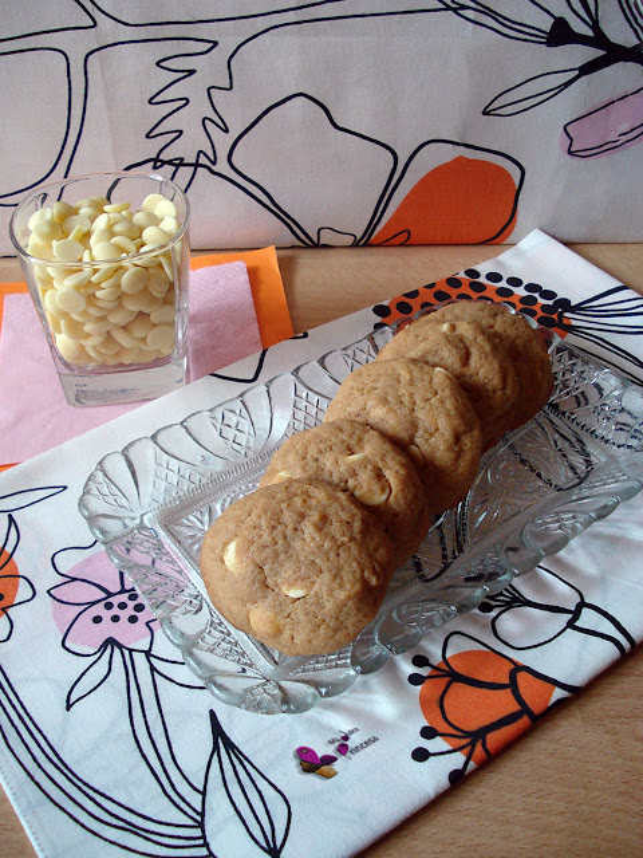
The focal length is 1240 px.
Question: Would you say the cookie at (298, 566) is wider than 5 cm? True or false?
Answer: True.

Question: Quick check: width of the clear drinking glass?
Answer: 6.8 cm.

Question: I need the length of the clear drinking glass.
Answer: 9.9 cm.

